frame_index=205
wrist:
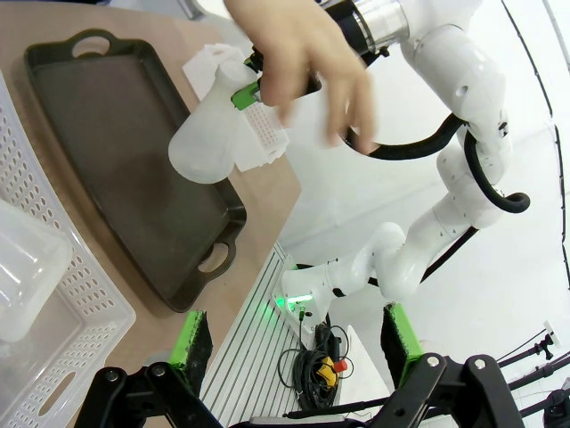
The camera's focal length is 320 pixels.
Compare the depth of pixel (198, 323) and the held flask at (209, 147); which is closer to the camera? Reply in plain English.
Looks like pixel (198, 323).
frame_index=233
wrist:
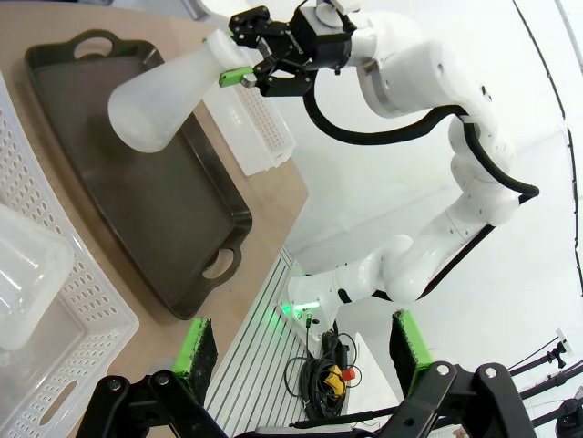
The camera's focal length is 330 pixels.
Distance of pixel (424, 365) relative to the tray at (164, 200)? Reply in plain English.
Just about 16.6 inches.
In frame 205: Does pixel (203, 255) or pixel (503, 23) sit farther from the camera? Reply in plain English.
Farther: pixel (503, 23)
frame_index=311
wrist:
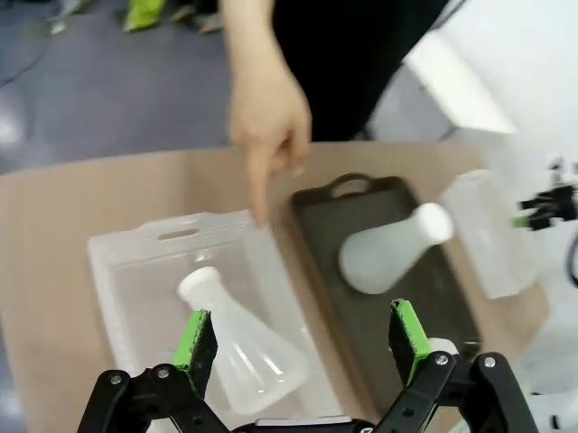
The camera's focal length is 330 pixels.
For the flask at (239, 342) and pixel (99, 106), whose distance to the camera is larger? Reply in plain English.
Pixel (99, 106).
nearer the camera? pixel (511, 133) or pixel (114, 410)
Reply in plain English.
Pixel (114, 410) is in front.
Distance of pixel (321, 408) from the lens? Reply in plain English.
13.6 inches.
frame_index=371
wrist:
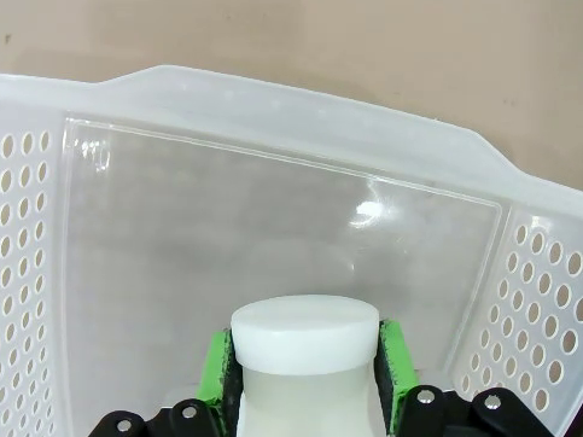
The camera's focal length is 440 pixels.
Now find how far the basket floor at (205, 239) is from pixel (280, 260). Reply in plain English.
My estimate is 1.2 inches.
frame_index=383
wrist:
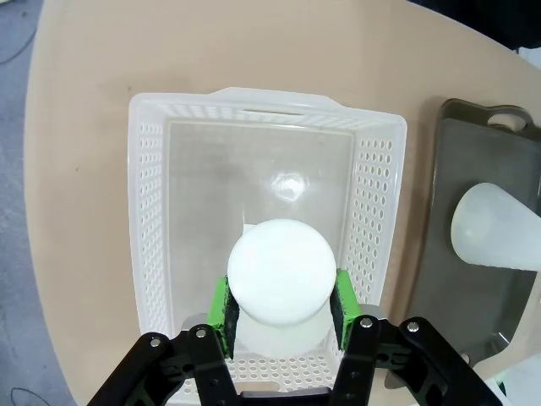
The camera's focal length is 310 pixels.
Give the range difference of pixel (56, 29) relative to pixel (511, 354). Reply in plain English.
Just about -8.6 inches.
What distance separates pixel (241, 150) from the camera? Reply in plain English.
It's about 11.2 inches away.
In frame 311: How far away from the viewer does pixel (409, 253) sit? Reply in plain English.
Roughly 16.1 inches from the viewpoint.
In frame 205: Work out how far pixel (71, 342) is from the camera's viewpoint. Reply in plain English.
Depth: 9.8 inches.
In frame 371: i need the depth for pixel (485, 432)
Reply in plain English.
3.5 inches, roughly.
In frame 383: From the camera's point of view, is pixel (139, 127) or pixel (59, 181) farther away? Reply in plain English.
I'd go with pixel (59, 181).
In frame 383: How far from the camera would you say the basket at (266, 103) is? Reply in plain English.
Approximately 8.2 inches.
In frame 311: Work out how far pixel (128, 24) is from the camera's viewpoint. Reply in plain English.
That's 65.2 inches.
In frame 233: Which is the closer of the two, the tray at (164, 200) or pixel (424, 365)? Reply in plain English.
The nearer one is pixel (424, 365).
